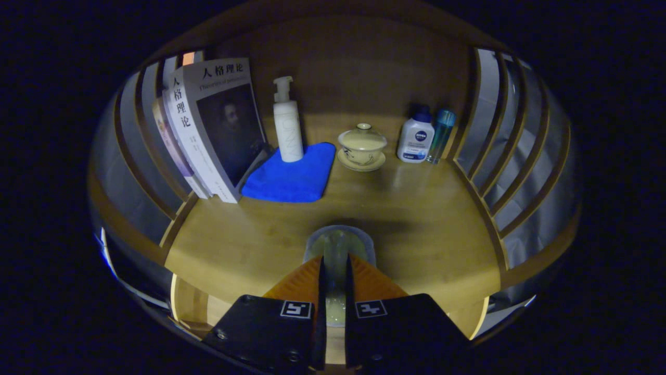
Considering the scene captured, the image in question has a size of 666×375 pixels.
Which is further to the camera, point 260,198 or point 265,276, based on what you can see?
point 260,198

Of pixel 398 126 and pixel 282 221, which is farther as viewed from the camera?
pixel 398 126

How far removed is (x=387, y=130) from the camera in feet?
0.974

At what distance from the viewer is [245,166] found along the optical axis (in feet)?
0.851

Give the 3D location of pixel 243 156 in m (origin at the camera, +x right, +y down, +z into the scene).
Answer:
(-0.162, -0.067, 0.250)

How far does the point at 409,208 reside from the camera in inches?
8.99

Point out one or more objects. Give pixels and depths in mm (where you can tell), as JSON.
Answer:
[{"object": "clear plastic cup", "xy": [339, 245]}, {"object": "blue cloth", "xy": [291, 174], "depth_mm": 264}, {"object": "table", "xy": [415, 218], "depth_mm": 213}]

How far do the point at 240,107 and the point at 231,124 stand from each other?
0.043m

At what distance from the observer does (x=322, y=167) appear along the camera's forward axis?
27.8 cm

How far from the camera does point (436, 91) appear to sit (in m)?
0.210

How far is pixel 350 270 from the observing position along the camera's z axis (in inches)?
4.34

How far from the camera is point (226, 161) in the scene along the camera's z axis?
207mm

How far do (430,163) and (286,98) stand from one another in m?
0.315

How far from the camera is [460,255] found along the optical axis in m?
0.160

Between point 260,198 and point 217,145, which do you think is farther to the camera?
point 260,198

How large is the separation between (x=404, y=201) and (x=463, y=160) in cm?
18.8

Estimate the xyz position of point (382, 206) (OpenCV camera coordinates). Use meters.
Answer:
(0.063, 0.026, 0.232)

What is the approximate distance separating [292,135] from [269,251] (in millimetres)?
215
